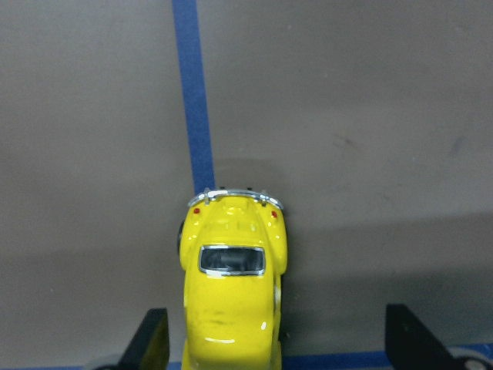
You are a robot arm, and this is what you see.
Q1. you're the gripper. is the yellow beetle car at 232,235 less than 10 cm from your fingertips? Reply YES or NO.
A1. YES

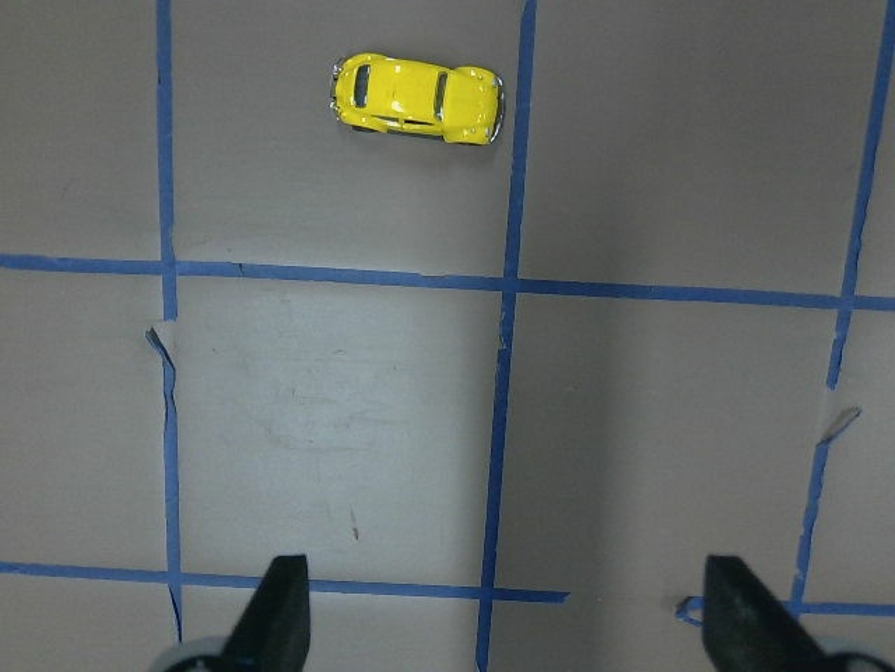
Q2. you're the gripper. is the yellow beetle car at 383,94 less than 20 cm from your fingertips? Reply YES or NO.
A2. NO

